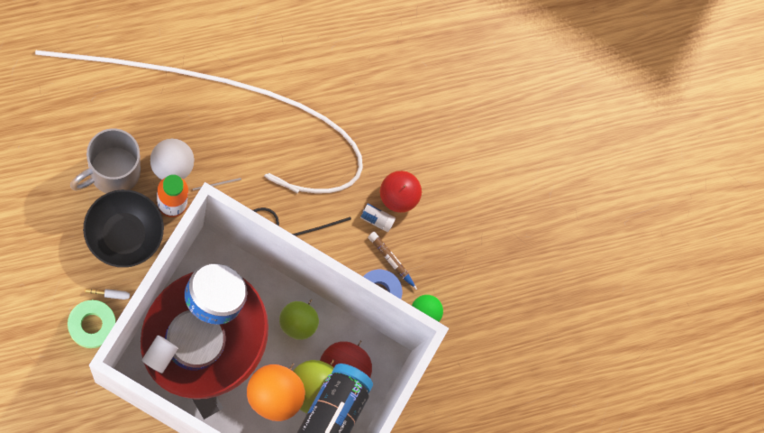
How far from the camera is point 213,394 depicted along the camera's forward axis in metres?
2.139

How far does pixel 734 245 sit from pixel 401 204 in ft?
1.833

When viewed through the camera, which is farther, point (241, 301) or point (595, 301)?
point (595, 301)

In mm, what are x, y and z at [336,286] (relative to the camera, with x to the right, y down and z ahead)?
(-67, 102, 2229)

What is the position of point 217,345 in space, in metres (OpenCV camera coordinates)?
(-0.237, 0.187, 2.199)

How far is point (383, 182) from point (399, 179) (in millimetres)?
29

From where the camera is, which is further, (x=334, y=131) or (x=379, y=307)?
(x=334, y=131)

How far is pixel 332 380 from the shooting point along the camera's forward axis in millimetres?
2146

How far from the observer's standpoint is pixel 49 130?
7.703ft

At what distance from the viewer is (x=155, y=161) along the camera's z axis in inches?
90.83

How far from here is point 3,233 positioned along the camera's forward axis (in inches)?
90.73

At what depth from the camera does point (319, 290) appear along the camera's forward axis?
2.315 metres

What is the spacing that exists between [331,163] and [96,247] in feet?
1.274

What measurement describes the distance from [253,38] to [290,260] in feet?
1.321

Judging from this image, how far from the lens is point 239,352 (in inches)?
87.51

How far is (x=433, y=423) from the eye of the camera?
2338mm
